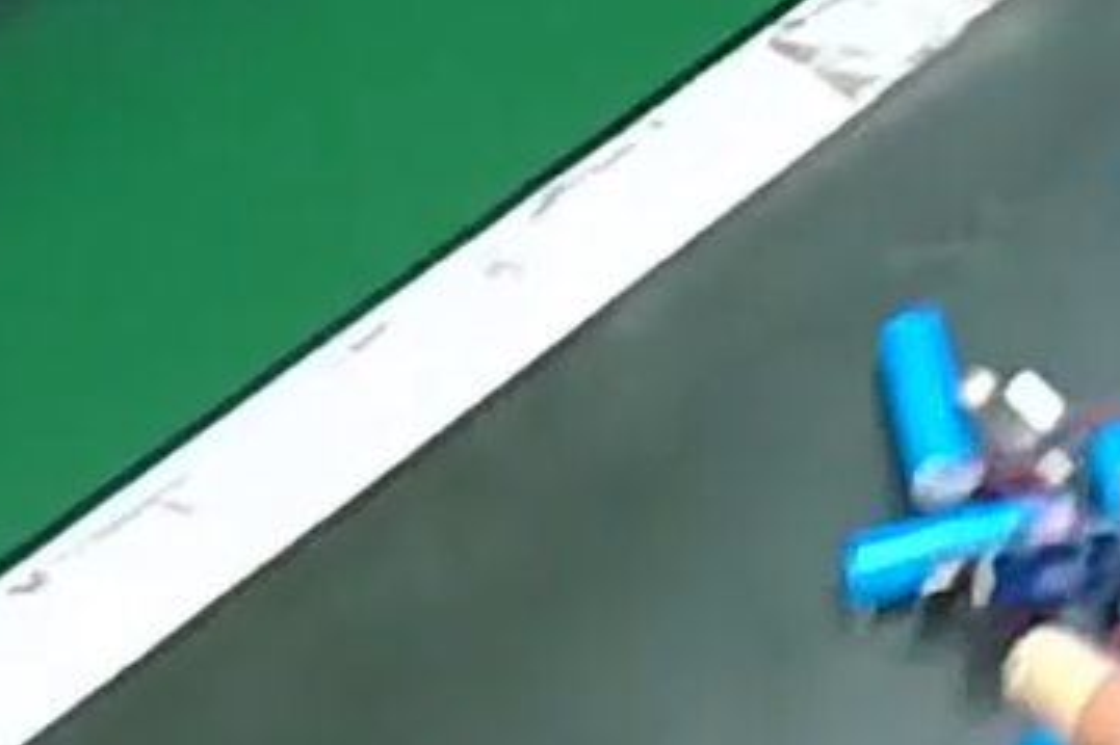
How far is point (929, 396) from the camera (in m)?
0.504
